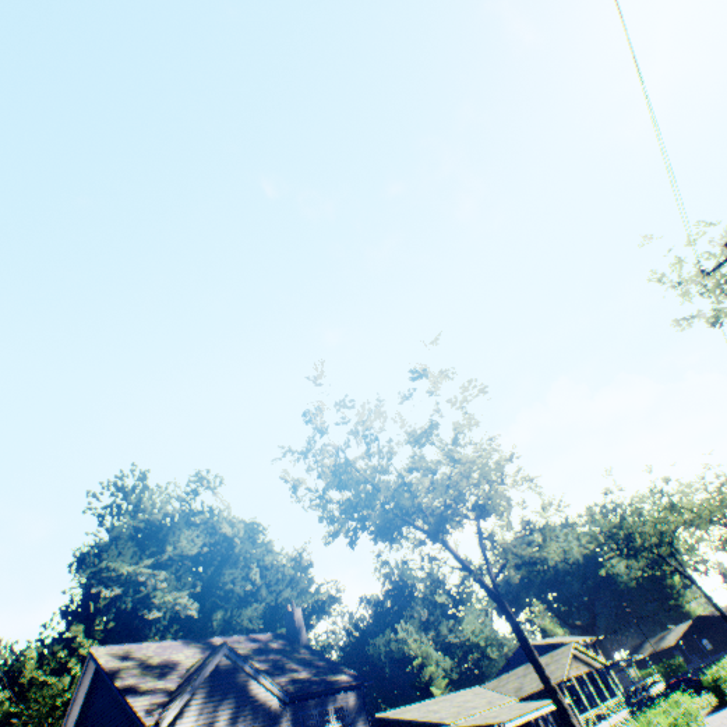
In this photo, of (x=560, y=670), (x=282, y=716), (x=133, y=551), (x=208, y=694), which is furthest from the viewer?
(x=133, y=551)

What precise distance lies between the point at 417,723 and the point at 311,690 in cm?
1665

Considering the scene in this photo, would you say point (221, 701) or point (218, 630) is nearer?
point (221, 701)

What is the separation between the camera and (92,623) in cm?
3719

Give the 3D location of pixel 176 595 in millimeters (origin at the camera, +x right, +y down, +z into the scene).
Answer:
(-17988, 22970, 40285)

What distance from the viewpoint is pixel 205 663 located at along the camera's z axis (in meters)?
16.1

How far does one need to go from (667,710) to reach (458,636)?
5383 centimetres

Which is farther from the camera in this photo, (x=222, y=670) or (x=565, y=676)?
(x=565, y=676)

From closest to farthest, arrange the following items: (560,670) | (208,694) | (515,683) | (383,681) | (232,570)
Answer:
(208,694) → (560,670) → (515,683) → (232,570) → (383,681)

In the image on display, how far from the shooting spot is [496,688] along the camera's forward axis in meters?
38.4

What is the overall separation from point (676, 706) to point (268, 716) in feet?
61.5

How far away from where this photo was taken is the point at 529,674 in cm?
3693

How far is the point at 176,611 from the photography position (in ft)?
147

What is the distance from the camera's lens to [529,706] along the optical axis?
30069mm

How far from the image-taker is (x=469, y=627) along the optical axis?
64119mm

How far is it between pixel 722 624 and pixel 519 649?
142 feet

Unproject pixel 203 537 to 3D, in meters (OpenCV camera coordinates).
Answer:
(-17.78, 20.16, 46.98)

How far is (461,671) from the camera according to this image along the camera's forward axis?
66625mm

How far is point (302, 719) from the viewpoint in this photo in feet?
57.9

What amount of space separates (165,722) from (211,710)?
2.13 meters

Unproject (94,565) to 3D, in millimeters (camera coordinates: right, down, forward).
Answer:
(-29910, 23329, 46611)

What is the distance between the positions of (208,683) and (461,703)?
86.9ft

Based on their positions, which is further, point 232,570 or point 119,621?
point 232,570
